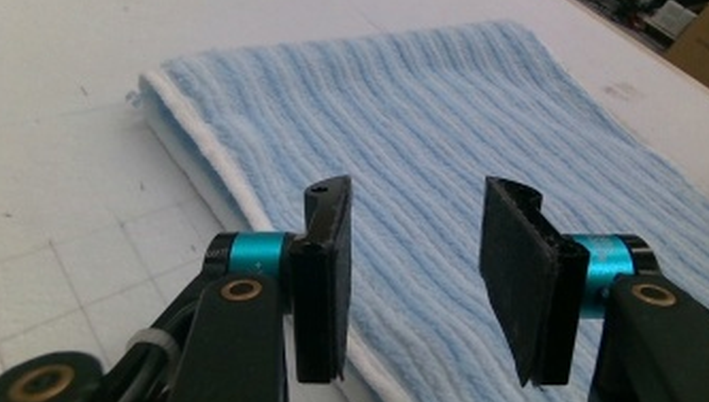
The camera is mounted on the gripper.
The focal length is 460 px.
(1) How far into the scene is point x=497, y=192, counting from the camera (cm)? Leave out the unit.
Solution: 9.9
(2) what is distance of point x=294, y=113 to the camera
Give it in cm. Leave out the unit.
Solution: 22.1
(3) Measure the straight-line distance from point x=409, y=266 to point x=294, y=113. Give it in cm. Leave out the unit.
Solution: 9.4
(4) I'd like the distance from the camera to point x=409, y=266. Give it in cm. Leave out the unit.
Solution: 17.9
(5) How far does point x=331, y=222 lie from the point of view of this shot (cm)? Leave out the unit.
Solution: 8.1
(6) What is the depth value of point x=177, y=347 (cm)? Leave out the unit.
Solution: 6.7
